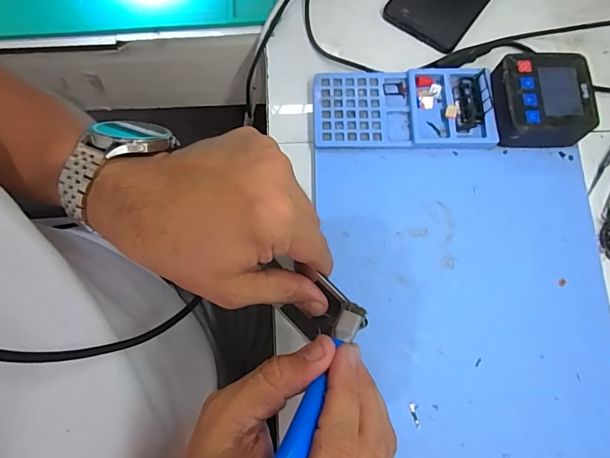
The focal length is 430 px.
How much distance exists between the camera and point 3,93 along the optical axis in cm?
27.7

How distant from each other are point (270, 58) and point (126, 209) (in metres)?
0.236

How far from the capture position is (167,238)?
208 millimetres

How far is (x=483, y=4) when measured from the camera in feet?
1.311

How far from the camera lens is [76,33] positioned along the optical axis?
0.384 metres

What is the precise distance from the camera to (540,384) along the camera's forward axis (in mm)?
315

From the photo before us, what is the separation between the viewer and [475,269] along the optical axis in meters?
0.337

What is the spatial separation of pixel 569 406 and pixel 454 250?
135 millimetres

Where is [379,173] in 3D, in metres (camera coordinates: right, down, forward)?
(0.061, -0.046, 0.353)

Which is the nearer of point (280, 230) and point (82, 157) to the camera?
point (280, 230)

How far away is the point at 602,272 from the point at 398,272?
0.165 metres

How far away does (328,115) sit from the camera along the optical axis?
36.0 cm

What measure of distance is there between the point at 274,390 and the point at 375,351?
4.92 inches

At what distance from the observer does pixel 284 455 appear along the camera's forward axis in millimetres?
181

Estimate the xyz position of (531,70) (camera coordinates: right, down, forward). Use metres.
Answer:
(0.182, -0.127, 0.348)

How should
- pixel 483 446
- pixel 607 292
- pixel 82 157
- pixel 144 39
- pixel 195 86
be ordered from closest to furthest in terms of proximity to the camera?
1. pixel 82 157
2. pixel 483 446
3. pixel 607 292
4. pixel 144 39
5. pixel 195 86

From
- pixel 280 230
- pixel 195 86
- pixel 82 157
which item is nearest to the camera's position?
pixel 280 230

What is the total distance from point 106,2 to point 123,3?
0.053 feet

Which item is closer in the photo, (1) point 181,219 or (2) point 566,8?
(1) point 181,219

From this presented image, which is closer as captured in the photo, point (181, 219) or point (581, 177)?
point (181, 219)

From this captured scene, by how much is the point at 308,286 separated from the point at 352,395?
8.0 cm

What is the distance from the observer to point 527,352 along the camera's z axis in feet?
1.055

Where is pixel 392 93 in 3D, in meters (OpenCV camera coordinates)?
(0.075, -0.116, 0.367)
